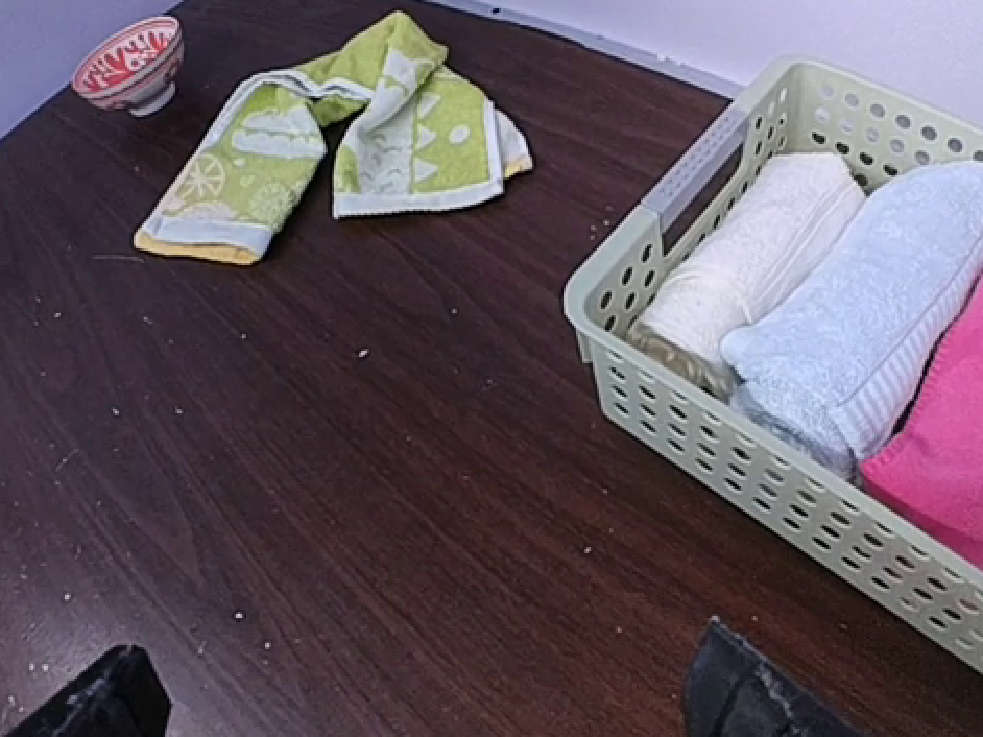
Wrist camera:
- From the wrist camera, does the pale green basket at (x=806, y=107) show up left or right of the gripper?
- Right
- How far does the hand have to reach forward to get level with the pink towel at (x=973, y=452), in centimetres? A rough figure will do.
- 10 centimetres
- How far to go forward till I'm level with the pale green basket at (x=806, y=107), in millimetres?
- 281 millimetres
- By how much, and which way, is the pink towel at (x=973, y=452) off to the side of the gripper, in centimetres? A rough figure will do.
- Right by 20 centimetres
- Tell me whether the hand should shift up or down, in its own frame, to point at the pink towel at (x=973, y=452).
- Down
